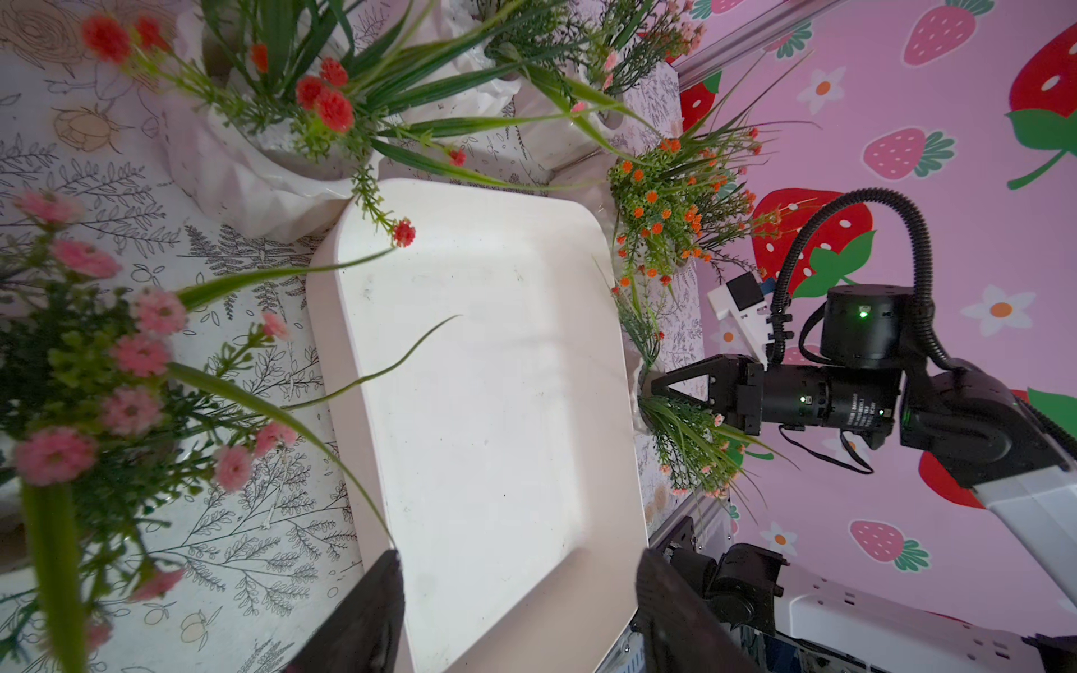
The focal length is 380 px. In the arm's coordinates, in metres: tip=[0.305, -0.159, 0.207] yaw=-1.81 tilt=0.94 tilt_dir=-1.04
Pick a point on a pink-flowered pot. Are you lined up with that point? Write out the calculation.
Pink-flowered pot: at (87, 378)
Spot straight below the gripper: (306, 469)
Error right in the image ~ -0.082 m
Error up in the image ~ 0.044 m
Image right, in the arm's axes = (cos(yaw), sin(yaw)) = (cos(-1.81), sin(-1.81)) = (-0.237, -0.972)
Image up, in the arm's axes = (-sin(yaw), cos(yaw)) = (0.972, -0.237)
Move = error right * image right + error up * image up = -0.082 * (-0.237, -0.972) + 0.044 * (0.972, -0.237) = (0.062, 0.069) m
Goal = tip + move = (0.305, -0.159) + (0.062, 0.069) = (0.367, -0.090) m
Distance to move = sqrt(0.062**2 + 0.069**2) = 0.093 m
Lined up (within 0.02 m)? 0.093 >= 0.02, so no
